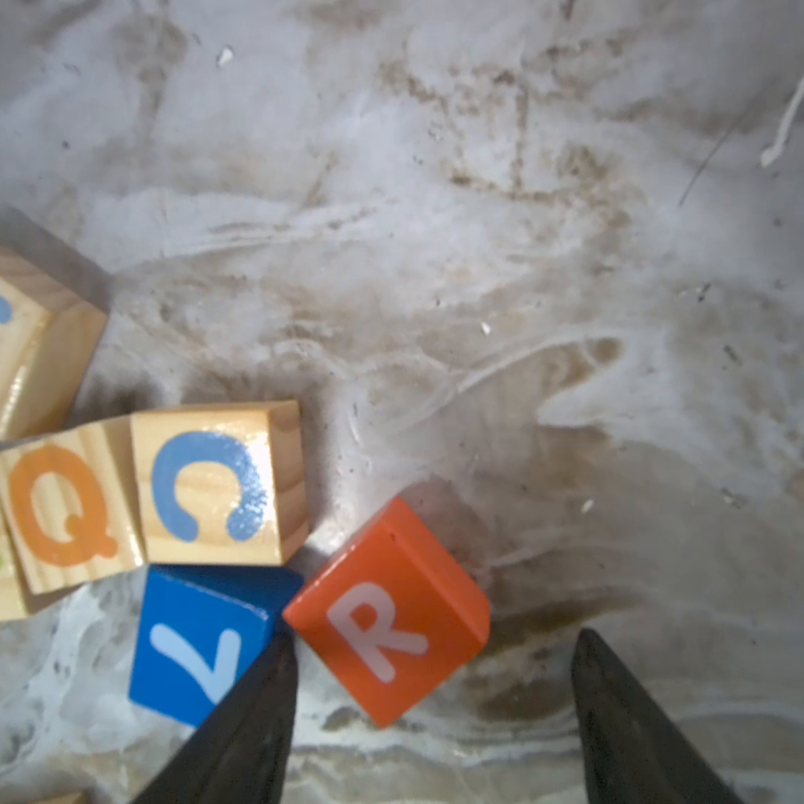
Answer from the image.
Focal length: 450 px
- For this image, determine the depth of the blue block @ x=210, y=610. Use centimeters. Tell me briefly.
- The camera is 9.1 cm from the blue block @ x=210, y=610.
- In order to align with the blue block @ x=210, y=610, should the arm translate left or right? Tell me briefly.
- Should be left.
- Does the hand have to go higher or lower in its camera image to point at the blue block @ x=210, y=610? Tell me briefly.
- It has to go up to point at the blue block @ x=210, y=610.
